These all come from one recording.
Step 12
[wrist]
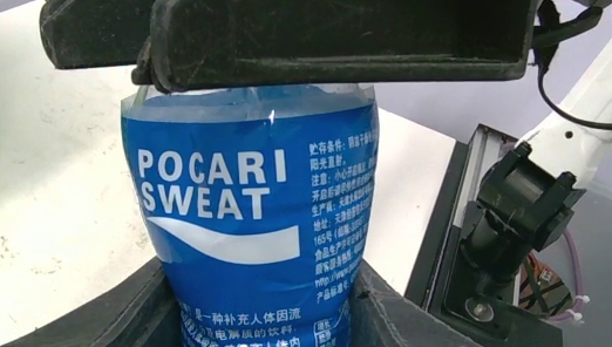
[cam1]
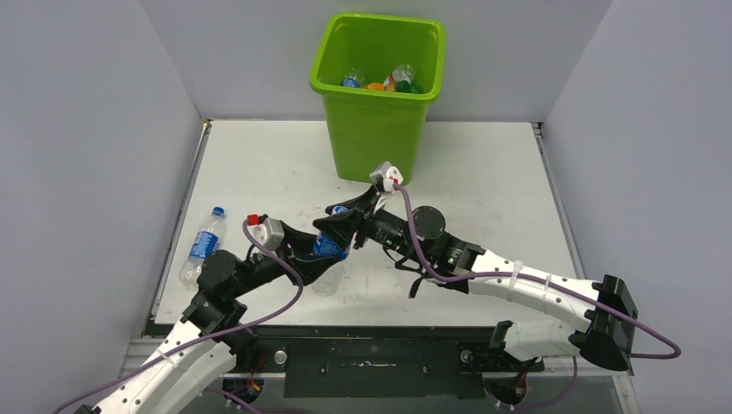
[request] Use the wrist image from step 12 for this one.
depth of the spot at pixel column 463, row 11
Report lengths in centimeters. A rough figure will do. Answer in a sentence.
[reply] In camera coordinates, the spot at pixel column 463, row 11 has a depth of 11 cm.
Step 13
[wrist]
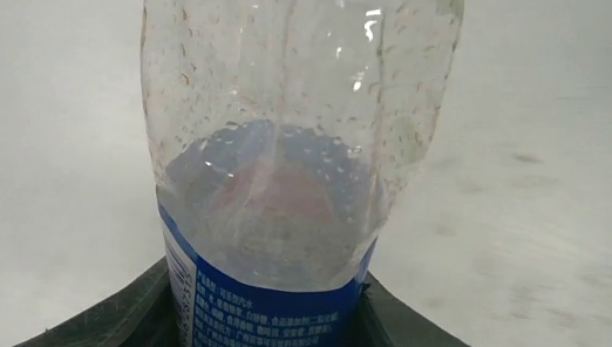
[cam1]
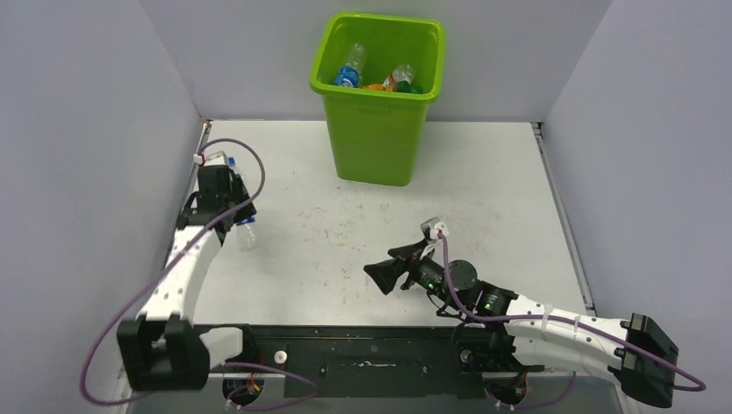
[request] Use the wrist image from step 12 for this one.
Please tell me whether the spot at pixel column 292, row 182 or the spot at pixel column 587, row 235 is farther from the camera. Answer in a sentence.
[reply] Measured from the camera, the farther of the spot at pixel column 292, row 182 and the spot at pixel column 587, row 235 is the spot at pixel column 587, row 235.
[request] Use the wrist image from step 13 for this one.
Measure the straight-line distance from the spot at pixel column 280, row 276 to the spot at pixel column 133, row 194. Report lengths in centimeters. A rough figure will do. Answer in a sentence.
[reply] The spot at pixel column 133, row 194 lies at a distance from the spot at pixel column 280, row 276 of about 22 cm.
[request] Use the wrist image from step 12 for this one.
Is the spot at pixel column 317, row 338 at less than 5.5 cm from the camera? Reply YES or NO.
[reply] NO
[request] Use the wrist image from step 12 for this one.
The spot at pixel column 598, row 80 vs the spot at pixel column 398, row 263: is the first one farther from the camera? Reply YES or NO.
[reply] NO
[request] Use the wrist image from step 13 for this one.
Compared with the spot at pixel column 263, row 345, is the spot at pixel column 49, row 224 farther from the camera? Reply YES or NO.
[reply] YES
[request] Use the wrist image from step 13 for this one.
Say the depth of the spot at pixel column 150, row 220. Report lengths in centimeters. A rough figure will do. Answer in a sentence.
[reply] The photo places the spot at pixel column 150, row 220 at a depth of 28 cm.
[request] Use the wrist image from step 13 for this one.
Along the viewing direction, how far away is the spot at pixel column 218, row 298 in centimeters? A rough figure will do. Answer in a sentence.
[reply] Measured from the camera, the spot at pixel column 218, row 298 is 9 cm away.
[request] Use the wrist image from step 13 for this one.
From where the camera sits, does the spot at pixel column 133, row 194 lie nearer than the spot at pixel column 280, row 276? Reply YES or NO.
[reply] NO
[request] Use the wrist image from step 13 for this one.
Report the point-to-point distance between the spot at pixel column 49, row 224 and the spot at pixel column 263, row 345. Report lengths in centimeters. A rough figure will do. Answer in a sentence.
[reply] The spot at pixel column 49, row 224 and the spot at pixel column 263, row 345 are 23 cm apart.
